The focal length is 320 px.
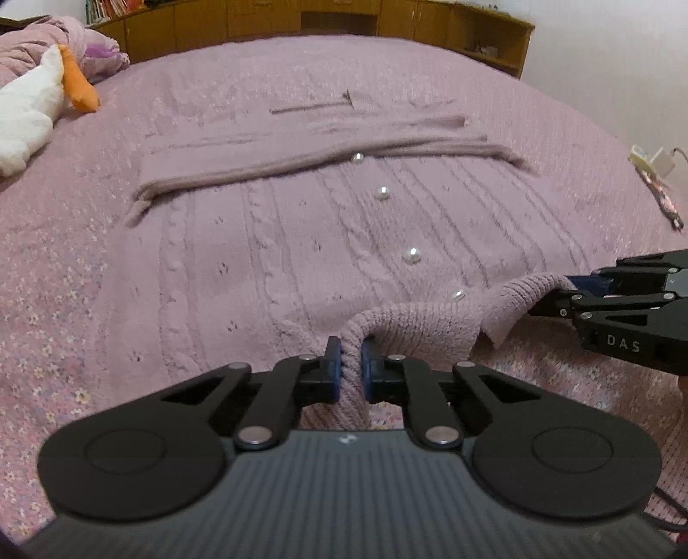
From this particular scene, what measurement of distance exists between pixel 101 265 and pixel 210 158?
15.4 centimetres

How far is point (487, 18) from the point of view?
1635mm

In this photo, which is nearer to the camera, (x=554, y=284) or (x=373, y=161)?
(x=554, y=284)

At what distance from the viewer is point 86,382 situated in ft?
0.434

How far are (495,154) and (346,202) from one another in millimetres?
227

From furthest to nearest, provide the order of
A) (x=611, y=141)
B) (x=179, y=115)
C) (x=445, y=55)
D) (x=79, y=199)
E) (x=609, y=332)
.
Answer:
(x=445, y=55) → (x=611, y=141) → (x=179, y=115) → (x=79, y=199) → (x=609, y=332)

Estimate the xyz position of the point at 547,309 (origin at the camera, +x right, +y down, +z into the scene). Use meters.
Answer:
(0.131, 0.028, 0.183)

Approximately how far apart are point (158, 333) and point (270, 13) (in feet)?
7.951

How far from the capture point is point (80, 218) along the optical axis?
0.238 m

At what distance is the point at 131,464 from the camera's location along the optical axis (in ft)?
0.138

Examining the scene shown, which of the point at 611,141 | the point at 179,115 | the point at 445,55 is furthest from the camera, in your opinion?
the point at 445,55

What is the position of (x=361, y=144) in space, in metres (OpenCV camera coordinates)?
(0.012, -0.126, 0.314)

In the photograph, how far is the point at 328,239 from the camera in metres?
0.234

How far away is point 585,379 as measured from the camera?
0.549 ft

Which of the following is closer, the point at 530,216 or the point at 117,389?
the point at 117,389

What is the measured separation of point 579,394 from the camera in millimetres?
160

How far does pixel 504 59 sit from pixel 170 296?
255.0 centimetres

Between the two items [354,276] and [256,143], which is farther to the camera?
[256,143]

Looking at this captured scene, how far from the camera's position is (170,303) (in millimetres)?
182

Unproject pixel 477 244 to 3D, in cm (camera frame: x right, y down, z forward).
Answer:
(10.5, -1.8, 24.7)

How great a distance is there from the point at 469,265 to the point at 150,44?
2498mm

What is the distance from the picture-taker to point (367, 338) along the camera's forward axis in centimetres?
14.6
